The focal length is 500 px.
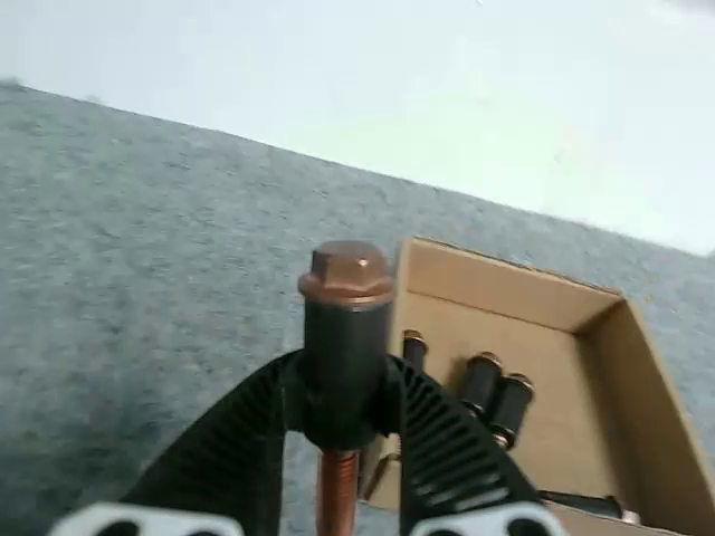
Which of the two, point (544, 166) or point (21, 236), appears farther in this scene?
point (544, 166)

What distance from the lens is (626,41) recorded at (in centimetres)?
40.8

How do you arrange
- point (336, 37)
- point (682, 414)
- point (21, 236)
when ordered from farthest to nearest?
point (336, 37), point (21, 236), point (682, 414)

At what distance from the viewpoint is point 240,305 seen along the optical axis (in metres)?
0.299

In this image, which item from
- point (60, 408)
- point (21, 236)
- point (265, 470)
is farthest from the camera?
point (21, 236)

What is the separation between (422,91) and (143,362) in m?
0.307

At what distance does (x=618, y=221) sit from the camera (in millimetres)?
510

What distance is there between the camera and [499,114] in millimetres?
441

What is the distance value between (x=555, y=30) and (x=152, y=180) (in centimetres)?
33.5

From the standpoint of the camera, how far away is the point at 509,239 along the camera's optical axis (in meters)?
0.459

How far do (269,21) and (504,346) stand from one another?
0.299 meters

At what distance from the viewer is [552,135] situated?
454 millimetres

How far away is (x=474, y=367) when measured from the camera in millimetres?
288

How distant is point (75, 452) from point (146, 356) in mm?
57

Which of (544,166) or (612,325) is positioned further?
(544,166)

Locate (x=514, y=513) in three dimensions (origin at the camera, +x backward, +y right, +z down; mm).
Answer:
(-76, 22, 37)

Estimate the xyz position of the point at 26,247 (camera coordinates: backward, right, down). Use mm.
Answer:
(-292, -199, -12)

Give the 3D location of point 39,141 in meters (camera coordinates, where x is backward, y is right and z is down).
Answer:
(-0.385, -0.252, -0.097)

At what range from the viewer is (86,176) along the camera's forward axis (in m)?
0.364

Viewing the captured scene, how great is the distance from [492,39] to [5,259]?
37.0 centimetres

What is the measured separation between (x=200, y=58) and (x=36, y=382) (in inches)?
11.20

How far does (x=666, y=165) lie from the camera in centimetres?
47.4

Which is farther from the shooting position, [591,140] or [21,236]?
[591,140]
